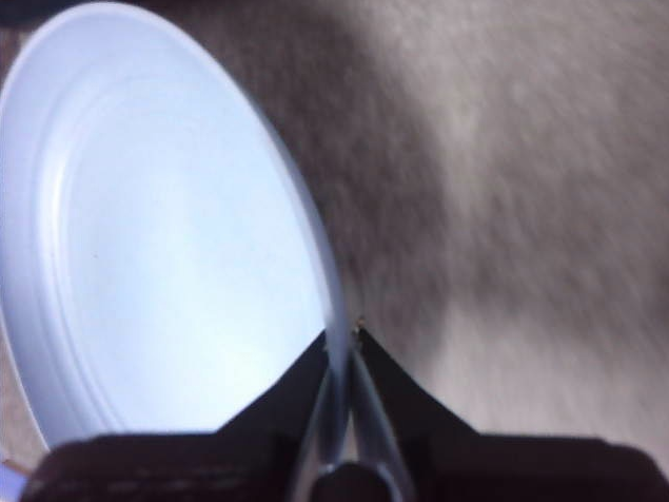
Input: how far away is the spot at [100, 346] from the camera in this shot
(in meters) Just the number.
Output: 0.214
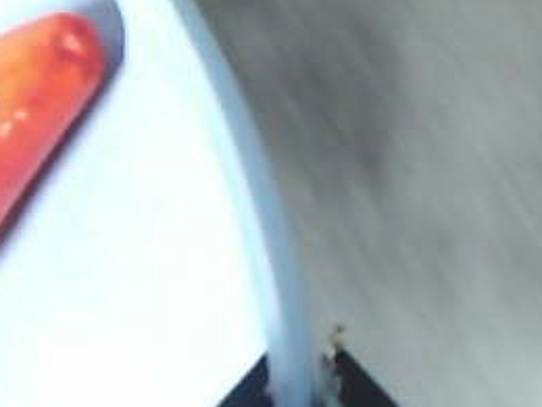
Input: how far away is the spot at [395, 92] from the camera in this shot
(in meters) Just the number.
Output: 0.210
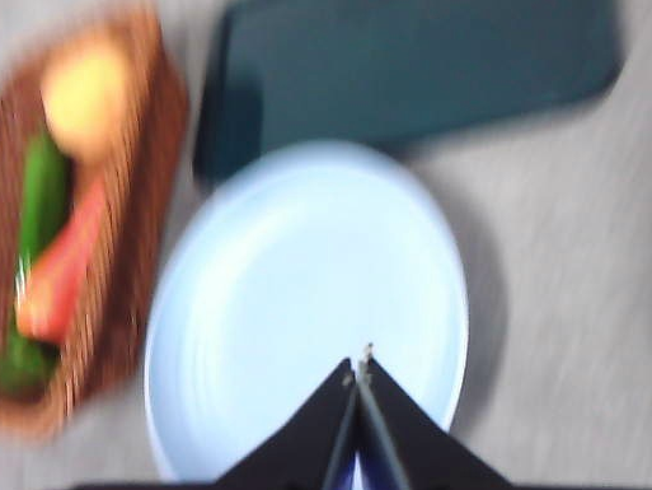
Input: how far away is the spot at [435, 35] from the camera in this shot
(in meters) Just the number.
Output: 0.312
